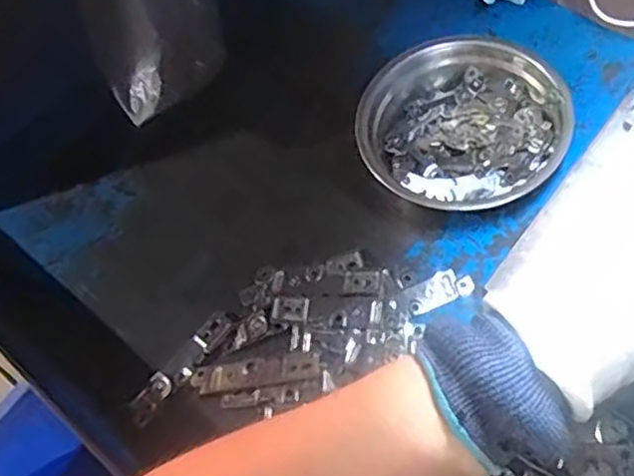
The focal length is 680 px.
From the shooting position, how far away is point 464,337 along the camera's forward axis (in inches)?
9.96

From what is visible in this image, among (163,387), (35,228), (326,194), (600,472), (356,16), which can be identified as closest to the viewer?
(600,472)

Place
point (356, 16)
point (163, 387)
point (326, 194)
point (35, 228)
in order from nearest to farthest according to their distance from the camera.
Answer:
point (163, 387)
point (326, 194)
point (35, 228)
point (356, 16)

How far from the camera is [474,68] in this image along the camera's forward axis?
1.659 ft

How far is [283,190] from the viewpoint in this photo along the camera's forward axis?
1.757 feet

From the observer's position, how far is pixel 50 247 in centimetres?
58.8

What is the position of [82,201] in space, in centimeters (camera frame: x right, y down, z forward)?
(-19.3, -3.2, 58.6)

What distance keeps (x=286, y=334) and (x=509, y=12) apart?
12.86 inches

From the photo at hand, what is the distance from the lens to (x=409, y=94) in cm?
51.7

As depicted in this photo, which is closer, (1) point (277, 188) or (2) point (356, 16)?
(1) point (277, 188)

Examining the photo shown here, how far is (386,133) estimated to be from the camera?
0.51m

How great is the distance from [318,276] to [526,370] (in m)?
0.25

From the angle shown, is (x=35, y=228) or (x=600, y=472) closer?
(x=600, y=472)

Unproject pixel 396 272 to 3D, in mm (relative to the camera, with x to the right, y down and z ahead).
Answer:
(56, 24, 473)

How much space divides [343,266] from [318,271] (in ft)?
0.06

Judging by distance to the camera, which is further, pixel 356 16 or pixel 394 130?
pixel 356 16

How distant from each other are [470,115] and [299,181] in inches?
5.58

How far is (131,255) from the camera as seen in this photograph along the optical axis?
1.893ft

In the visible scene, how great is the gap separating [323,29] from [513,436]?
0.51 metres

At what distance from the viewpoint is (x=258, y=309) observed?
486 millimetres

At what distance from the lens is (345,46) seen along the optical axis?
0.67 metres

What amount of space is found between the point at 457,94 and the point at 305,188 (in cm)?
13.7

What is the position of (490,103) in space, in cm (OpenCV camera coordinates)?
(12.8, -10.0, 48.8)
